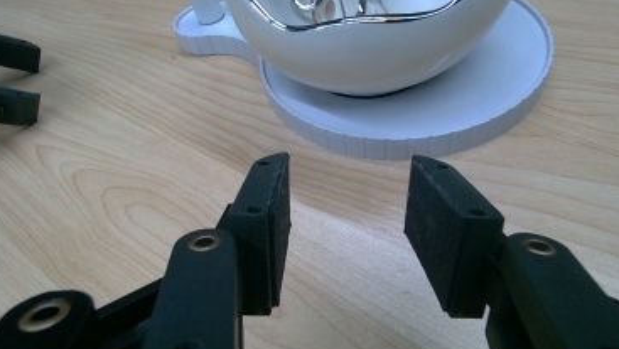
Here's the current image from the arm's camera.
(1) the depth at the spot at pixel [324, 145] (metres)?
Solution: 0.192 metres
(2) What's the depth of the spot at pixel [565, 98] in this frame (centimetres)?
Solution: 18.5 centimetres
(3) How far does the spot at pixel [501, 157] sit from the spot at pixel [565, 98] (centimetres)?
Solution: 5.5 centimetres
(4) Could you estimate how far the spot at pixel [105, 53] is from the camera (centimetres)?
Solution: 30.0 centimetres
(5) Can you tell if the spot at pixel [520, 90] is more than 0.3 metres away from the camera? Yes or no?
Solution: no
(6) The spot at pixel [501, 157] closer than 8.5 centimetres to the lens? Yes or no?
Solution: no
